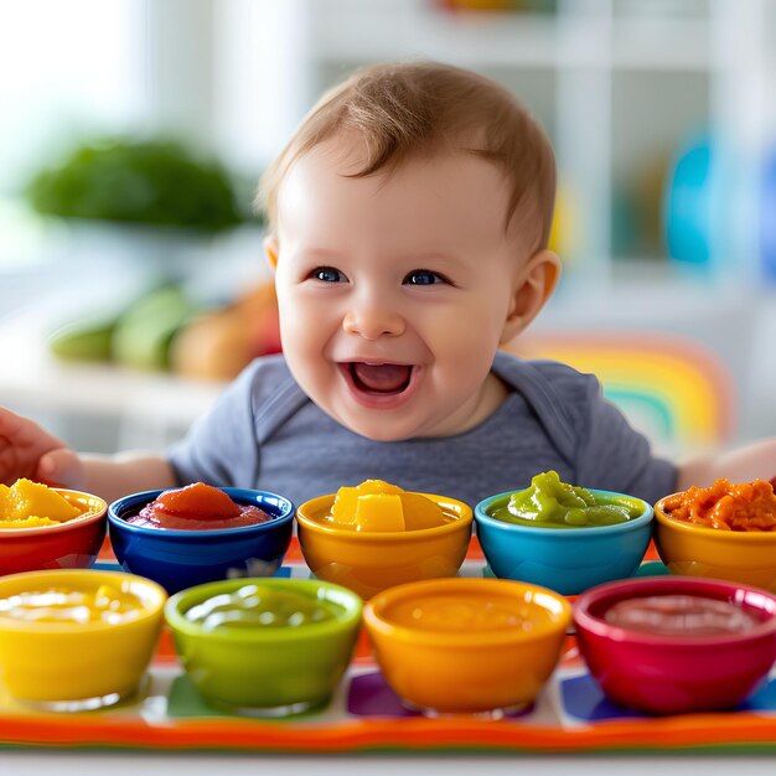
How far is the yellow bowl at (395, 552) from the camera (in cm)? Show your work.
Opposite edges: (297, 536), (472, 534)
Physical size ≈ 7.1 cm
Size in the image = √((472 - 297)² + (536 - 534)²) = 175 px
Focal length ≈ 1880 px
Depth = focal length · physical size / size in the image = 1880 · 7.1 / 175 = 76.3 cm
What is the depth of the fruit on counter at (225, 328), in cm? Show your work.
Opposite edges: (171, 368), (277, 314)
Physical size ≈ 10.8 cm
Size in the image = √((277 - 171)² + (368 - 314)²) = 119 px
Depth = focal length · physical size / size in the image = 1880 · 10.8 / 119 = 170.6 cm
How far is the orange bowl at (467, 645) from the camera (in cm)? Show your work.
Opposite edges: (366, 632), (572, 619)
Physical size ≈ 7.3 cm
Size in the image = √((572 - 366)² + (632 - 619)²) = 206 px
Depth = focal length · physical size / size in the image = 1880 · 7.3 / 206 = 66.6 cm
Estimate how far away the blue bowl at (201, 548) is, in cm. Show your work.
Opposite edges: (108, 538), (292, 533)
Physical size ≈ 7.5 cm
Size in the image = √((292 - 108)² + (538 - 533)²) = 184 px
Depth = focal length · physical size / size in the image = 1880 · 7.5 / 184 = 76.6 cm
